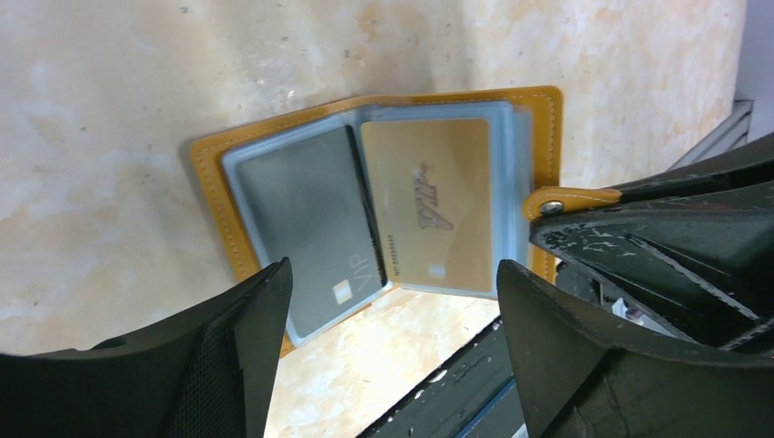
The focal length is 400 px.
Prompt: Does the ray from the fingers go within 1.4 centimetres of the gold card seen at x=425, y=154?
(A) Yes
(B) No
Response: (B)

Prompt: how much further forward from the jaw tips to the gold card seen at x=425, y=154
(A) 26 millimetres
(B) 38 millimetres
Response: (B)

